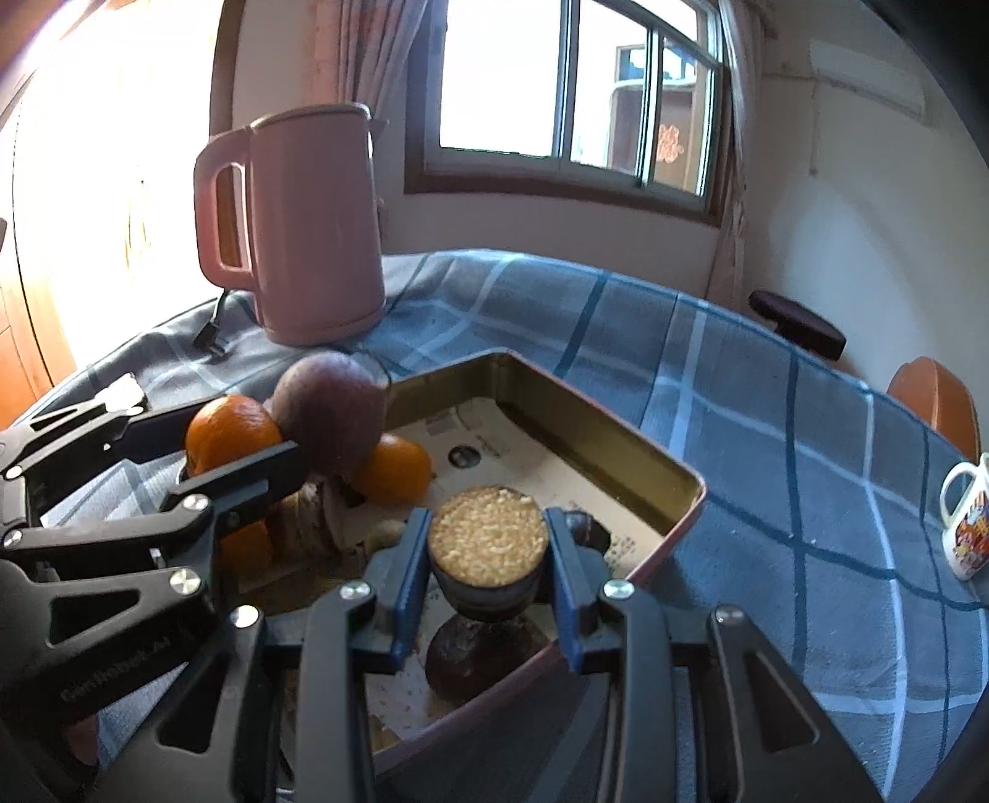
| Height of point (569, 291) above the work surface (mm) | 37 |
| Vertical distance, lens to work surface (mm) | 151 |
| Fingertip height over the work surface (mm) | 41 |
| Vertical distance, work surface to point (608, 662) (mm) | 74 |
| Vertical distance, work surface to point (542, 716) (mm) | 0 |
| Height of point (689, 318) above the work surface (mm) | 44 |
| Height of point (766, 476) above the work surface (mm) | 0 |
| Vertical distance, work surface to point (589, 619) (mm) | 76 |
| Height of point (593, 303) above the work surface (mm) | 34 |
